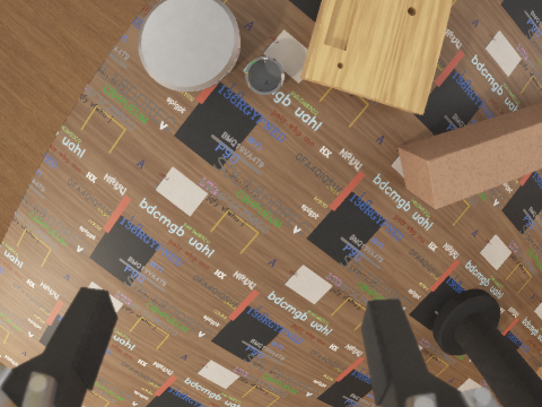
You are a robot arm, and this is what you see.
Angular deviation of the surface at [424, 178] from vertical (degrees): 0
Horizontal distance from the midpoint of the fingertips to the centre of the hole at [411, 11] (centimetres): 19.4
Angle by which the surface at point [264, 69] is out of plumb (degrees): 90
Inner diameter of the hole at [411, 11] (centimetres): 0.8
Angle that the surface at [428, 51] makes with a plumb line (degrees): 90
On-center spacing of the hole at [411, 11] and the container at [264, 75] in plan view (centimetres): 13.9
